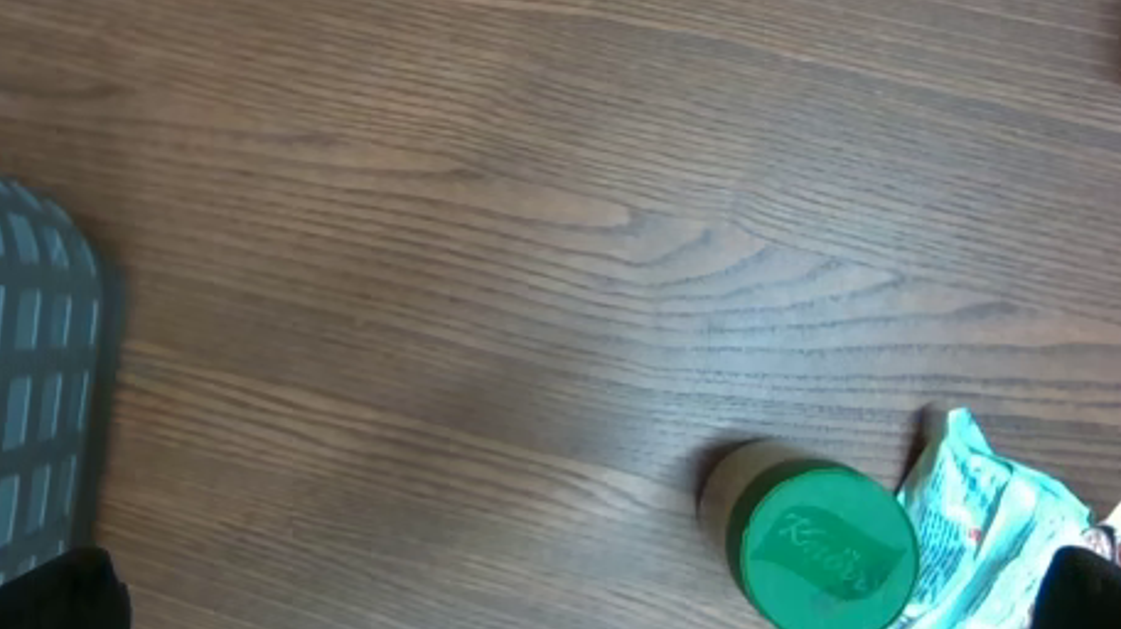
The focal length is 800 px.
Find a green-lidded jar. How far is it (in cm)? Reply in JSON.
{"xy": [805, 522], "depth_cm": 29.2}
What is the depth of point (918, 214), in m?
0.378
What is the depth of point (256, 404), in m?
0.385
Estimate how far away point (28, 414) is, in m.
0.295
